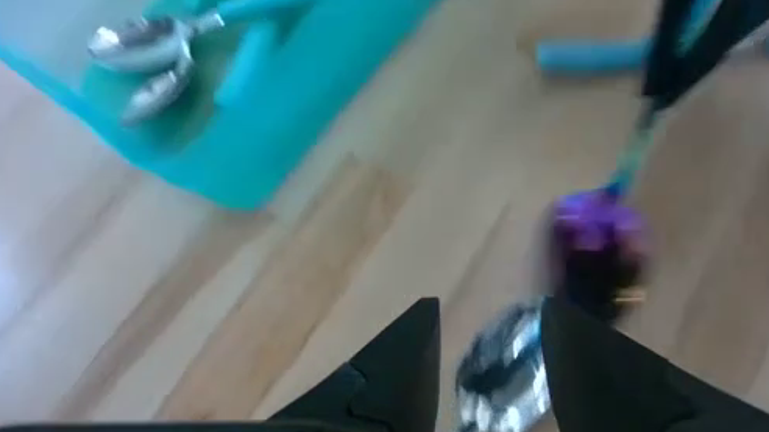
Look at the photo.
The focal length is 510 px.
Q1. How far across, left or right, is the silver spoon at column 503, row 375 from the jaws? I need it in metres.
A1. Measured sideways from the fingers, the position of the silver spoon at column 503, row 375 is 0.014 metres to the right.

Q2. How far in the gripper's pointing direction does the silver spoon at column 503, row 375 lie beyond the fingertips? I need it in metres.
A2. Counting only the direction the gripper points, the silver spoon at column 503, row 375 is ahead of the jaw tips by 0.084 metres.

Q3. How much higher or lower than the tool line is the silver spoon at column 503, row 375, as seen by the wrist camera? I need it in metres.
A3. Viewed through the wrist-mounted camera, the silver spoon at column 503, row 375 is displaced vertically from the gripper's boresight by 0.075 metres down.

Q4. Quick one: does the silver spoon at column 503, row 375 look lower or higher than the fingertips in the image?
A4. The silver spoon at column 503, row 375 is lower in the image.

